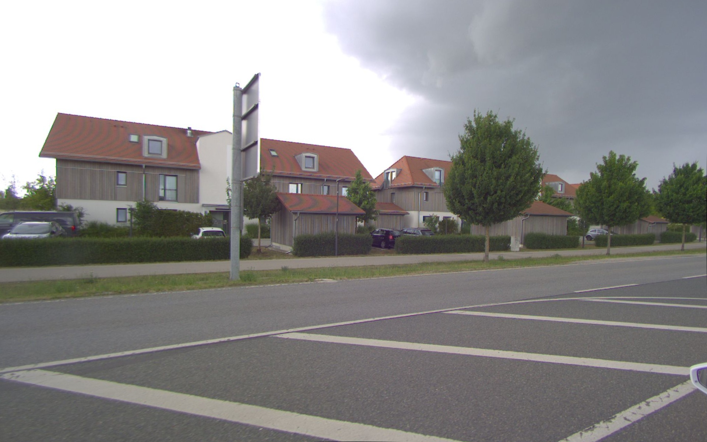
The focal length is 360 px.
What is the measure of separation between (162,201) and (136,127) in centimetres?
789

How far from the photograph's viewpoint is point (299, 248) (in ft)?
65.9

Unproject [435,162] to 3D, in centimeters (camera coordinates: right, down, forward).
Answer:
(1106, -817, 5049)

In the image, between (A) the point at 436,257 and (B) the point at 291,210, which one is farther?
(B) the point at 291,210

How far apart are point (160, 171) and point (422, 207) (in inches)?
1123

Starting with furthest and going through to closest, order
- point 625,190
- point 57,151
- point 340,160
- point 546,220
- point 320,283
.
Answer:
1. point 340,160
2. point 546,220
3. point 57,151
4. point 625,190
5. point 320,283

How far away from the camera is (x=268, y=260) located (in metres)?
16.8

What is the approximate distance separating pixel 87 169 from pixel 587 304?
1313 inches

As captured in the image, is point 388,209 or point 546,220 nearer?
point 546,220

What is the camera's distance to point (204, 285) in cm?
819

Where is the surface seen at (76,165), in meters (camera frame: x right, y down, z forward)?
(-21.40, -4.24, 27.70)

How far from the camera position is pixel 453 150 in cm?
1942

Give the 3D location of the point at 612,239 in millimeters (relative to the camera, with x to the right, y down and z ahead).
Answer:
(25896, 1507, 36586)

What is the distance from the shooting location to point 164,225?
2823cm

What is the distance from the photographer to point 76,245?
15130 millimetres

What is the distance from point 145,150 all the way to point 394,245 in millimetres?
22204

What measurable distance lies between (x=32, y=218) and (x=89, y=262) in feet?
39.7

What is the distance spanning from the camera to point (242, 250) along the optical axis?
18650 mm

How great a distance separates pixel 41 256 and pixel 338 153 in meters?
31.2

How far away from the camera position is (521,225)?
30.8m

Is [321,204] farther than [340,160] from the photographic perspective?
No

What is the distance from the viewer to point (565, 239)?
3255 centimetres

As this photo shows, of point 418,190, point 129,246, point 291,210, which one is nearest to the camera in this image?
point 129,246
